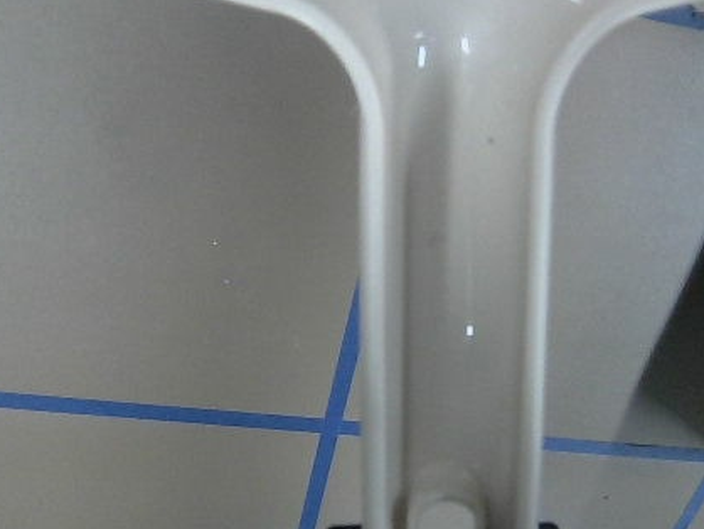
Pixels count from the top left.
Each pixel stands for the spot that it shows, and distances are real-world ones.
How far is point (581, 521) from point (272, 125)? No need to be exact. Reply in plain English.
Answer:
distance from point (581, 521) to point (272, 125) is roughly 315 mm
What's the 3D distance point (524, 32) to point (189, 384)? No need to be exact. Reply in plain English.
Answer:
The actual distance between point (524, 32) and point (189, 384) is close to 313 mm.
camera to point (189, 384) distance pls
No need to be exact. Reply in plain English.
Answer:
Point (189, 384) lies at roughly 395 mm from the camera.
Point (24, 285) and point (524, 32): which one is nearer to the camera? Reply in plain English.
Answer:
Comparing how far point (24, 285) and point (524, 32) are from the camera, the nearer is point (524, 32).
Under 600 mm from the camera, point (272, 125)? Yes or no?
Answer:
Yes.
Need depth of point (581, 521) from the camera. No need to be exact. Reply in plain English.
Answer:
The distance between the lens and point (581, 521) is 475 mm.
